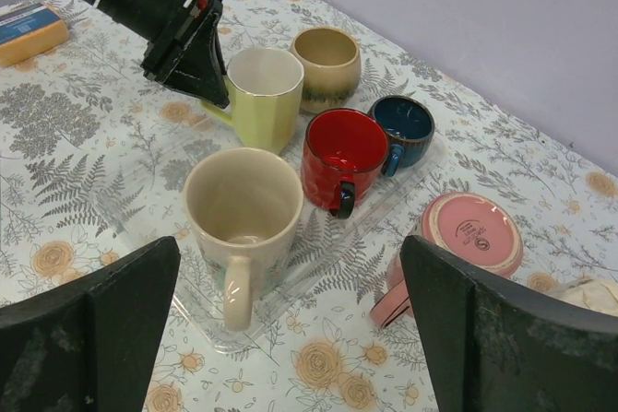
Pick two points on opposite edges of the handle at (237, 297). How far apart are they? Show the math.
True span ≈ 5.6 cm
Edges: (236, 331), (240, 256)
Span in pixels = √((240 - 236)² + (331 - 256)²) = 75 px
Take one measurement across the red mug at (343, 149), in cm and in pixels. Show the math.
True span ≈ 11.5 cm
Edges: (312, 202), (365, 113)
Span in pixels = √((365 - 312)² + (202 - 113)²) = 104 px
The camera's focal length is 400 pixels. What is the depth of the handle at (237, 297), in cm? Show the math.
Distance = focal length × true span / span in pixels = 400 × 5.6 / 75 = 29.9 cm
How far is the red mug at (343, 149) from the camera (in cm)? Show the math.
Distance = focal length × true span / span in pixels = 400 × 11.5 / 104 = 44.2 cm
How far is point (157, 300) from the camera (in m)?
0.127
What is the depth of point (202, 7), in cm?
35.0
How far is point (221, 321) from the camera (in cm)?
38.8
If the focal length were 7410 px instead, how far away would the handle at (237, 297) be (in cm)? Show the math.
Distance = focal length × true span / span in pixels = 7410 × 5.6 / 75 = 553.3 cm
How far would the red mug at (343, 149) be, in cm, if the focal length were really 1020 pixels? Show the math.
Distance = focal length × true span / span in pixels = 1020 × 11.5 / 104 = 112.8 cm
